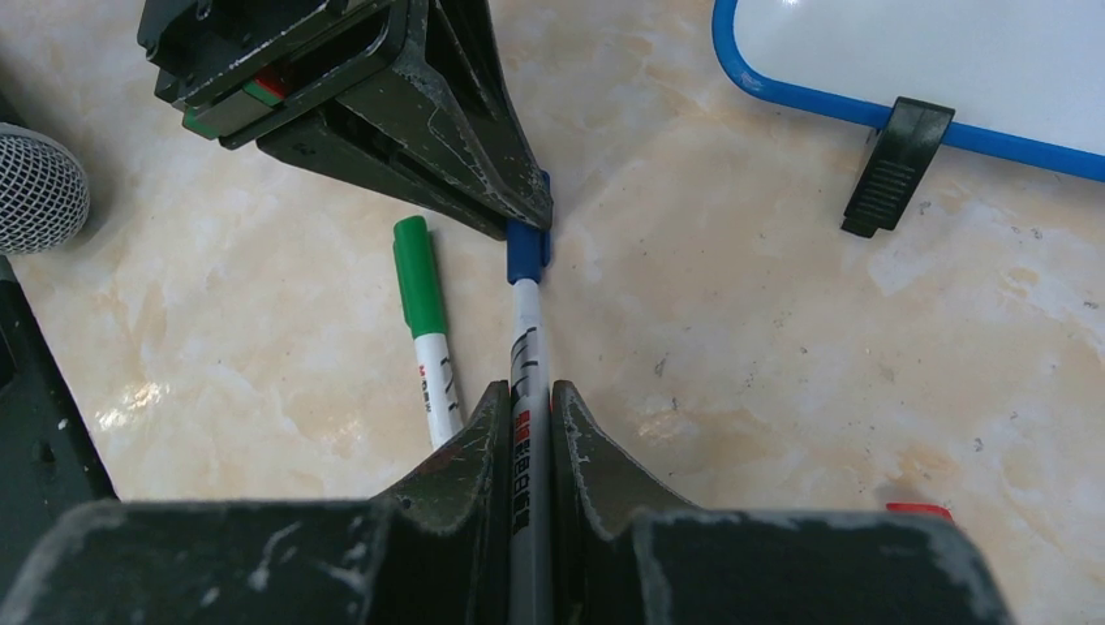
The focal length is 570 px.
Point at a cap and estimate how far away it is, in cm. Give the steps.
Pixel: (524, 250)
Endpoints: (528, 224), (529, 277)
Size in the image = sqrt((529 - 528)^2 + (277 - 224)^2) = 53 px
Real size: about 1.7 cm
Distance = focal length * real size / size in the image = 570 * 1.7 / 53 = 18.3 cm
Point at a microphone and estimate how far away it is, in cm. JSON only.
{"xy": [41, 181], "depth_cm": 21.3}
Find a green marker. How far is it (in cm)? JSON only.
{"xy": [420, 292], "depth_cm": 18.4}
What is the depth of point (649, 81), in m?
0.192
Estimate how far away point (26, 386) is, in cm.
22.8
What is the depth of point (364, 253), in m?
0.204
